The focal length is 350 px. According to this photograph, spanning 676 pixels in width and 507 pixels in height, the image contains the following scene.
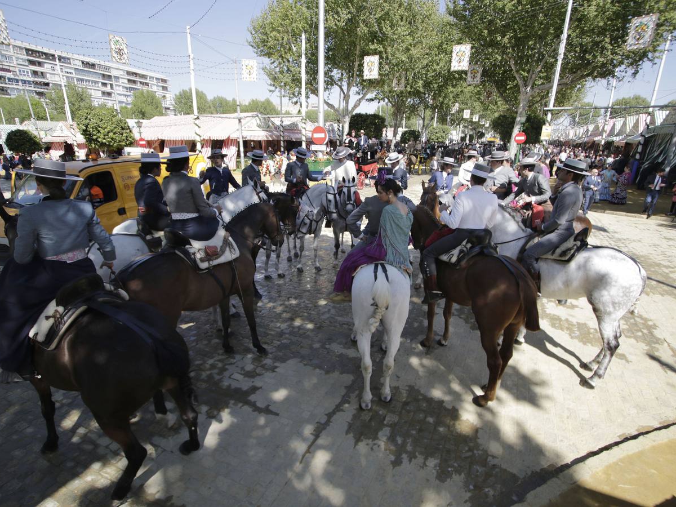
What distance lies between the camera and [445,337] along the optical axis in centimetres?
562

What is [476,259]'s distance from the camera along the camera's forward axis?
4439 millimetres

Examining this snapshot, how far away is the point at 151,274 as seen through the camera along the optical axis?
3.93 meters

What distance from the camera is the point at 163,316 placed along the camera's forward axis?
321cm

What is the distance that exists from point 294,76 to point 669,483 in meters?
33.1

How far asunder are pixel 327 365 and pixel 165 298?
2366 mm

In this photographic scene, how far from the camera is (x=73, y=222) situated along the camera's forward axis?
3.02 meters

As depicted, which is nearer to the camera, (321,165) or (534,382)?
(534,382)

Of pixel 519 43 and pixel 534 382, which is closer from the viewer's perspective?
pixel 534 382

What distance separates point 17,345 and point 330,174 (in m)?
6.86

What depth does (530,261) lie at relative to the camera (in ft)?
17.2

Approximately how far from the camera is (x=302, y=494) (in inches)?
124

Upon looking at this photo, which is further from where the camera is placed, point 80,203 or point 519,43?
point 519,43

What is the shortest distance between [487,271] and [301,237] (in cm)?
513

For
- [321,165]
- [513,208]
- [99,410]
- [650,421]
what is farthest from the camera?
[321,165]

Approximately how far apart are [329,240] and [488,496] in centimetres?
850

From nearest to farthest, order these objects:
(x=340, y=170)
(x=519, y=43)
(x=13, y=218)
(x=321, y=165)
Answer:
1. (x=13, y=218)
2. (x=340, y=170)
3. (x=321, y=165)
4. (x=519, y=43)

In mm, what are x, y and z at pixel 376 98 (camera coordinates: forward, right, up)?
(35967, 3896, 16047)

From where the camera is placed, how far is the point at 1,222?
6.75 m

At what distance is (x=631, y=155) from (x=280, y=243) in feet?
97.0

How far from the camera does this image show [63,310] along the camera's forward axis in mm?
2829

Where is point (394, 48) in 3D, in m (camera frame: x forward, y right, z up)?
(27.69, 4.42, 16.31)

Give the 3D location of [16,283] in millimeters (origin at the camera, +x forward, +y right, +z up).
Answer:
(2872, -2779, -256)
